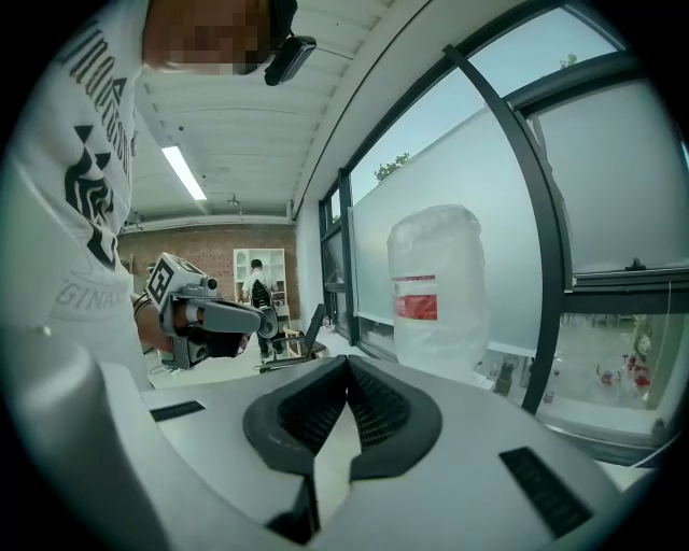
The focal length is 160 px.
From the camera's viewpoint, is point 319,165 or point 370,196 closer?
point 370,196

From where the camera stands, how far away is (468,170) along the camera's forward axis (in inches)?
25.45

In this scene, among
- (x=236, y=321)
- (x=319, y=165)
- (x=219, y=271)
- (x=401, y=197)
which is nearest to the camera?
(x=236, y=321)

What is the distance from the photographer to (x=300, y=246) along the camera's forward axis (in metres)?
3.09

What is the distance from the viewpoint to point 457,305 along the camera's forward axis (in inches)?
11.92

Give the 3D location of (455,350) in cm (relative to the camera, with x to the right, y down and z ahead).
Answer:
(23.1, 15.7, 29.2)

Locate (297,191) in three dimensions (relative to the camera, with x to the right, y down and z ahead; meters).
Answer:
(-0.952, -1.624, 2.759)

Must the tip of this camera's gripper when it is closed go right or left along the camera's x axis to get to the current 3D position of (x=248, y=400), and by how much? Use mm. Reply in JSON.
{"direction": "left", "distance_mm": 31}

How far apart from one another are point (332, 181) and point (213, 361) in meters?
3.41

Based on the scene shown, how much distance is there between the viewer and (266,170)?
6.808 feet

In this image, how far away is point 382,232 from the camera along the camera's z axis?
1388 mm

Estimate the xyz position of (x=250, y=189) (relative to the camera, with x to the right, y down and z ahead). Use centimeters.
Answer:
(-177.7, -158.6, 246.4)

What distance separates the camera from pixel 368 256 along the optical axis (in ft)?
5.31

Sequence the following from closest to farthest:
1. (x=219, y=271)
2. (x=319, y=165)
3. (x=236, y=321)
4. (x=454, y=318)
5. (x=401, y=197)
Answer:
(x=236, y=321) < (x=454, y=318) < (x=401, y=197) < (x=319, y=165) < (x=219, y=271)

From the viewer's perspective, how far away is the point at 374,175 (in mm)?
1467

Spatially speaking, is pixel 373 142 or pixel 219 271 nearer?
pixel 373 142

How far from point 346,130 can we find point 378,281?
5.127 feet

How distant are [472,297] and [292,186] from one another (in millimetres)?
3175

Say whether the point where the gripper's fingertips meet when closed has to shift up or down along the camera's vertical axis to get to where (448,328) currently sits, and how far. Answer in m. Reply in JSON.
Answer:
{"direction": "down", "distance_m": 0.058}

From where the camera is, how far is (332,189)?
7.828ft

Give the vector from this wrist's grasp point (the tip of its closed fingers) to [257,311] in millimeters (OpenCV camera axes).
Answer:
(-117, -6, 95)

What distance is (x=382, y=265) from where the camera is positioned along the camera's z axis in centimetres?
143.0

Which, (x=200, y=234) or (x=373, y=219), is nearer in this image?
(x=373, y=219)

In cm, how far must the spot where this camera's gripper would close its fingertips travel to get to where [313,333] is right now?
114.4

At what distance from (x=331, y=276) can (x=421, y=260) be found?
2.29m

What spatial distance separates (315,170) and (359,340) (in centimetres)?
231.7

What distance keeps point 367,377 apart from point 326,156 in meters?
2.24
